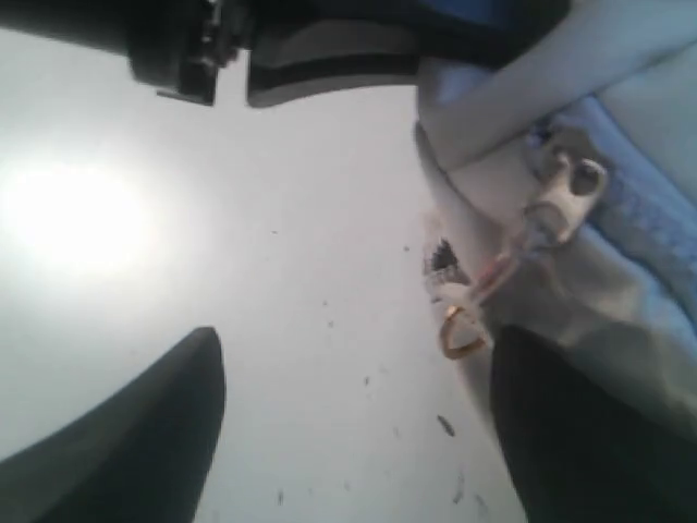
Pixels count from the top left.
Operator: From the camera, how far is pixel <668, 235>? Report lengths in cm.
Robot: 8.6 cm
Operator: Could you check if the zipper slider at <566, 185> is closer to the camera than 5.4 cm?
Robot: no
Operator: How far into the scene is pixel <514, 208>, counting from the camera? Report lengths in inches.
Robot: 4.2 in
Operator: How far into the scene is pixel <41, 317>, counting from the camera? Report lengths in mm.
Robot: 379 mm
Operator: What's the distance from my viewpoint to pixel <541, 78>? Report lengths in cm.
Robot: 9.6 cm
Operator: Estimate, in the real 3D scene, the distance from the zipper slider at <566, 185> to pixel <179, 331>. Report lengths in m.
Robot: 0.259 m
